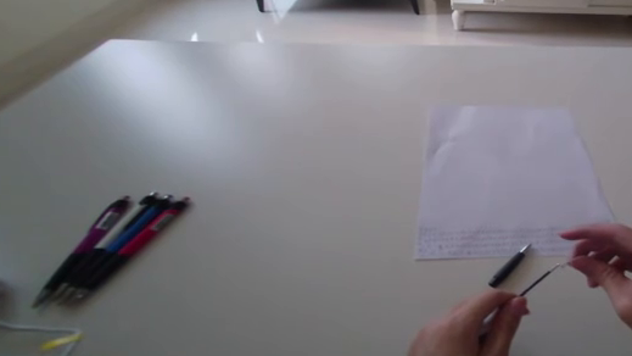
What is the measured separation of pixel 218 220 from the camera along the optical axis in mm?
1652

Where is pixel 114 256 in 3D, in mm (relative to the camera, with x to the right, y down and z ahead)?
(-163, 89, 486)

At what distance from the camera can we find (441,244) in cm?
38.8

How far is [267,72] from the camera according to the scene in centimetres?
189.8

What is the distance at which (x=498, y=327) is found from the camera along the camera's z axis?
261mm

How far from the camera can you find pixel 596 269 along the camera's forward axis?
9.38 inches

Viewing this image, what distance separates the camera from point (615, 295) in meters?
0.216

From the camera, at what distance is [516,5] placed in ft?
4.050

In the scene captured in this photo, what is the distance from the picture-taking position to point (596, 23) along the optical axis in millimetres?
1293

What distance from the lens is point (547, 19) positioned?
4.580 ft
